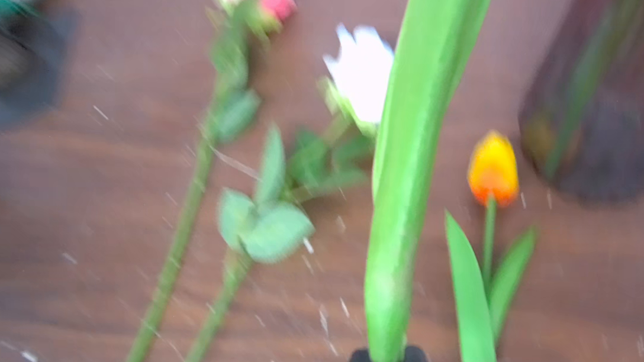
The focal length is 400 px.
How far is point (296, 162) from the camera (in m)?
0.339
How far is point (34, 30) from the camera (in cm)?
52.4
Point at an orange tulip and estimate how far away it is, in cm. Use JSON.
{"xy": [491, 177], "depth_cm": 28.2}
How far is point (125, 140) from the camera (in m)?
0.399
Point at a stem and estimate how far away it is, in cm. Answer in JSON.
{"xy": [239, 264], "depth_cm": 31.0}
